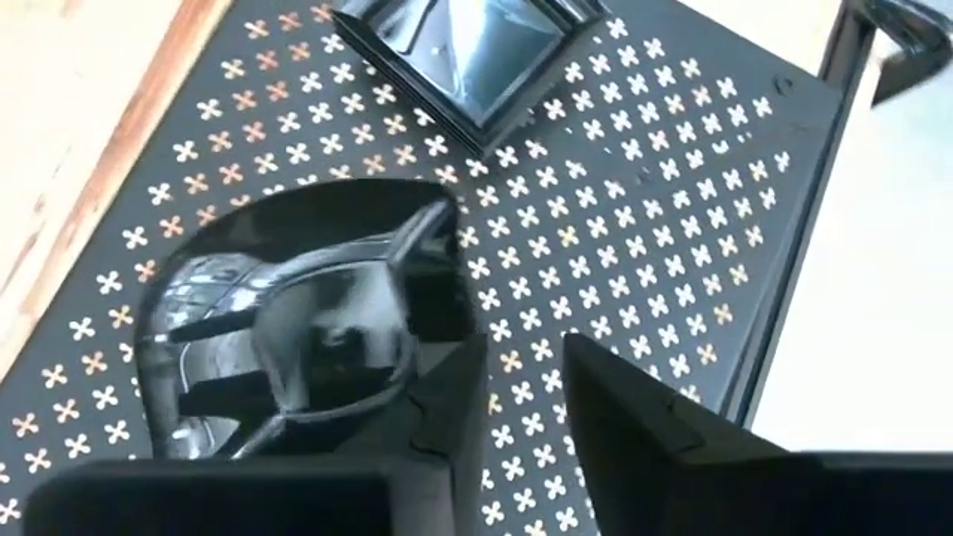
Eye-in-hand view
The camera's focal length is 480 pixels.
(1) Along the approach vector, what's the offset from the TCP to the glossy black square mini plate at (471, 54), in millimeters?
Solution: About 67 mm
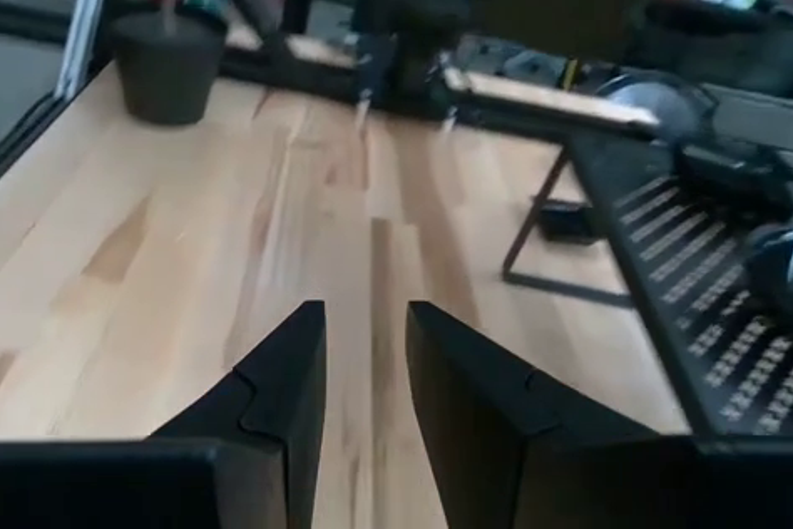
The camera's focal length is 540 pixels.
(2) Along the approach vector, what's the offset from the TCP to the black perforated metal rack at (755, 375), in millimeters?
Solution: About 98 mm
